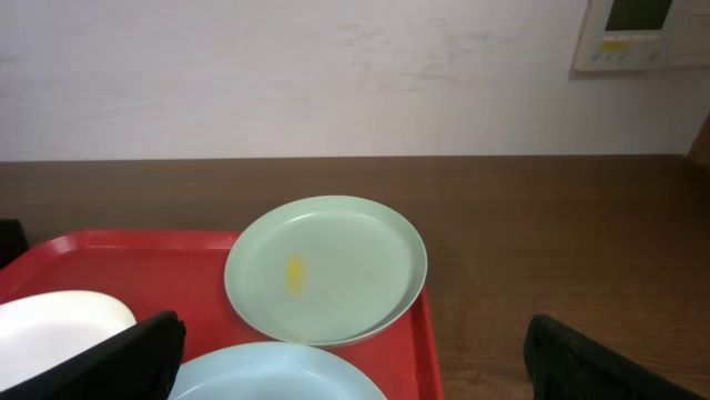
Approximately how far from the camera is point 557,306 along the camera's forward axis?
31.8 cm

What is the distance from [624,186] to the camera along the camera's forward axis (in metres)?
0.507

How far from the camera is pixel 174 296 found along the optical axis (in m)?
0.337

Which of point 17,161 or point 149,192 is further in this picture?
point 17,161

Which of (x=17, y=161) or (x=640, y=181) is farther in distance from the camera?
(x=17, y=161)

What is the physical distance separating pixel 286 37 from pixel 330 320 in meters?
0.419

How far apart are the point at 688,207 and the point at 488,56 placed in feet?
1.078

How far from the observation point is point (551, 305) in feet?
1.049

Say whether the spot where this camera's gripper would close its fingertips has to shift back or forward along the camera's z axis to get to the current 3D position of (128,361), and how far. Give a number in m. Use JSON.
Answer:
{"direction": "back", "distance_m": 0.022}

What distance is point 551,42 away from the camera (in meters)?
0.527

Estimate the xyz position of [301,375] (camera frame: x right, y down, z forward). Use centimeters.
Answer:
(-3.5, 12.2, 24.8)

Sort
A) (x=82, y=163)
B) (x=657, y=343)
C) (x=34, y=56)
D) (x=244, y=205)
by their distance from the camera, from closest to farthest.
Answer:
(x=657, y=343) → (x=244, y=205) → (x=34, y=56) → (x=82, y=163)

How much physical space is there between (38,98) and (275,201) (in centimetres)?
45.1

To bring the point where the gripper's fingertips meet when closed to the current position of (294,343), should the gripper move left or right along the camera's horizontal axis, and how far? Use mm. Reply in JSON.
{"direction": "left", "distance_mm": 41}

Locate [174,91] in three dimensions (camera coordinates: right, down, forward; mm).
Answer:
(-284, -171, 574)

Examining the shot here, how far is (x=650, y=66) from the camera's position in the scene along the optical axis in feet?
1.723

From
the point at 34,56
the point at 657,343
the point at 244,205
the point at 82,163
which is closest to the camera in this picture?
the point at 657,343

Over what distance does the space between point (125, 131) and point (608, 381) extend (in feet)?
2.331

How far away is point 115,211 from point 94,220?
0.026 meters

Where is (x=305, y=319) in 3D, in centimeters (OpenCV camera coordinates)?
(-3.9, 10.2, 30.4)

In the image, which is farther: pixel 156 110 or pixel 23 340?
pixel 156 110

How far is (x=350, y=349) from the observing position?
28.1 centimetres

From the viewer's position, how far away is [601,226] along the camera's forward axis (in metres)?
0.424

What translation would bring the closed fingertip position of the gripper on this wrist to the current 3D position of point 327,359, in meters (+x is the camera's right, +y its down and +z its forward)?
(-0.016, 0.075, 0.151)

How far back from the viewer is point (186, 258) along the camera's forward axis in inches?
15.18

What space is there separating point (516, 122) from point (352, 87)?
27.5cm

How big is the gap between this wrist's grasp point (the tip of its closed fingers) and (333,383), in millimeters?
169
